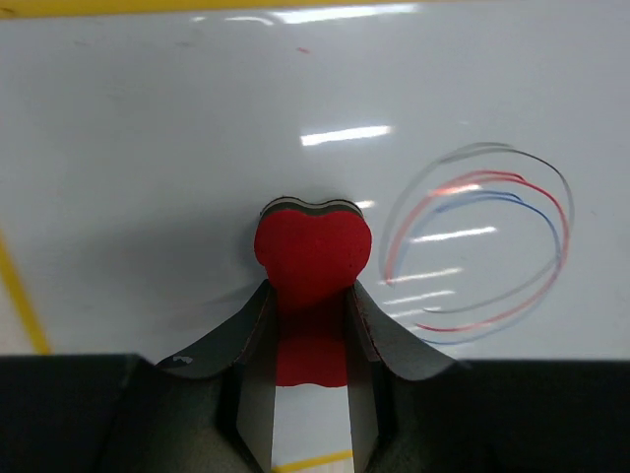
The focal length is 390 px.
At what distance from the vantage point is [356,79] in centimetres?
12.4

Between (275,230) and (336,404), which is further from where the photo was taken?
(336,404)

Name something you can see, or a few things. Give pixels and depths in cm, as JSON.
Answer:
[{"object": "red eraser", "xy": [313, 251], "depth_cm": 11.8}]

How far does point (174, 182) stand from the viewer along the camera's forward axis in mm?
126

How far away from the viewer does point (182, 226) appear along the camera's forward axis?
5.19 inches

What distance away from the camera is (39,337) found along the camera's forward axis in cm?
13.7

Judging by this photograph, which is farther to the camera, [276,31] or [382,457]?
[276,31]

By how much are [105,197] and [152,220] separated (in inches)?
0.61

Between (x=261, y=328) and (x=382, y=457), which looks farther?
(x=261, y=328)

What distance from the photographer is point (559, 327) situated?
0.19m

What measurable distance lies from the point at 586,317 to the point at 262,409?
184 millimetres

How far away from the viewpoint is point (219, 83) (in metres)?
0.12

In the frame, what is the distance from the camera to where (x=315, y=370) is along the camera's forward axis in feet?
0.45

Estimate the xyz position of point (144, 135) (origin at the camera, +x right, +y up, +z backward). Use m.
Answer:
(-0.054, 0.033, -0.119)

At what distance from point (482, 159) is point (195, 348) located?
11.9cm

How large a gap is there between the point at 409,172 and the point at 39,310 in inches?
5.48

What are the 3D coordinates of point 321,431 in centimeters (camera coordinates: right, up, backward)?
(0.2, -8.8, -18.0)

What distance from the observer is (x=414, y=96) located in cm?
13.0
